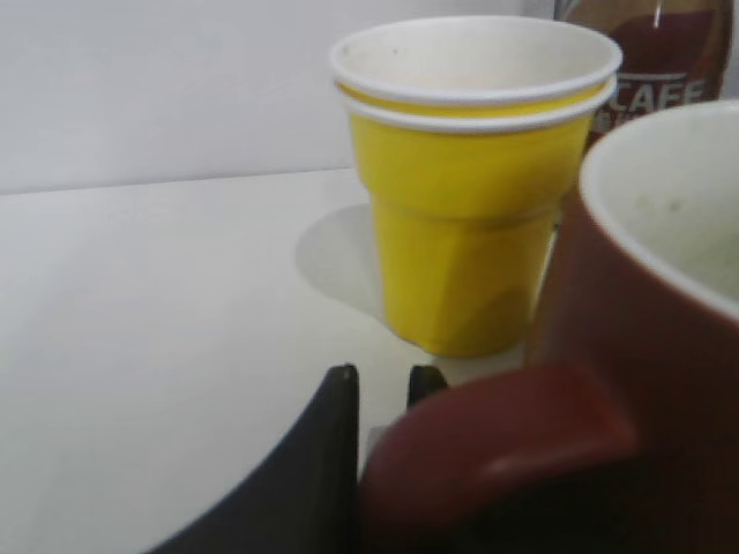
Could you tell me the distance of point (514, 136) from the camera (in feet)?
0.396

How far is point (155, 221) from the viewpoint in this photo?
244 mm

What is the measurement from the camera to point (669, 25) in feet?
0.573

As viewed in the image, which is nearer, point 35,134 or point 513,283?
point 513,283

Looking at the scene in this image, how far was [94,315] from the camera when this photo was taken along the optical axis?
0.634ft

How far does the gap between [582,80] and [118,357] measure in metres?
0.150

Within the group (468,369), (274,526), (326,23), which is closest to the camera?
(274,526)

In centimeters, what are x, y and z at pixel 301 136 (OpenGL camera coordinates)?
(-3.3, 5.9, -27.5)

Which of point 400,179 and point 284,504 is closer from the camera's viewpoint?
point 284,504

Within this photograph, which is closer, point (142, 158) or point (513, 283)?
point (513, 283)

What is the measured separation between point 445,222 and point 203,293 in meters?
0.101

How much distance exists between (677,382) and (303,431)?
0.053 metres

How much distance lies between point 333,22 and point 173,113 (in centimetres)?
8.3

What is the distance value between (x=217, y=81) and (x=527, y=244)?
0.171 meters

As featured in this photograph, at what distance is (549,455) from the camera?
6.7cm

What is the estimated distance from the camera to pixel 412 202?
0.453 ft

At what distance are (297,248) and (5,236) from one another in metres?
0.125

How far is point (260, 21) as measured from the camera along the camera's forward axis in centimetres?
24.3

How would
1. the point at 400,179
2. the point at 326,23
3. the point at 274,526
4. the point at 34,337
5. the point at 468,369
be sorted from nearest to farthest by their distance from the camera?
1. the point at 274,526
2. the point at 400,179
3. the point at 468,369
4. the point at 34,337
5. the point at 326,23

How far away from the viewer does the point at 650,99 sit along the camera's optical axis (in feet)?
0.600

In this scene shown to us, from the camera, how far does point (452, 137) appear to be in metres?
0.121

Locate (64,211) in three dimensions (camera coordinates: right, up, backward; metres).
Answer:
(-0.136, 0.021, -0.255)

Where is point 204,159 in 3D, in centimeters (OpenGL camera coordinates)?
(-8.0, 4.8, -27.6)
